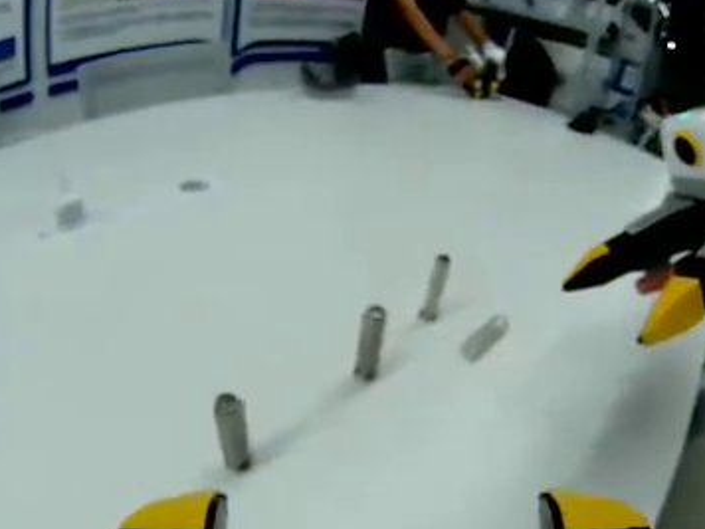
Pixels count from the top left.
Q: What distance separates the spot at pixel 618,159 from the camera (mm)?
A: 1077
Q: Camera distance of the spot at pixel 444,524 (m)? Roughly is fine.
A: 0.19
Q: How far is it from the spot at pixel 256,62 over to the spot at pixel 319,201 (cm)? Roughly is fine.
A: 210
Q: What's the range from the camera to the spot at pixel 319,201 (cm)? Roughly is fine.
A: 51
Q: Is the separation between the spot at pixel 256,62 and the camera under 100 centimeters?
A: no
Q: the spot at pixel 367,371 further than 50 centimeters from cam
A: no
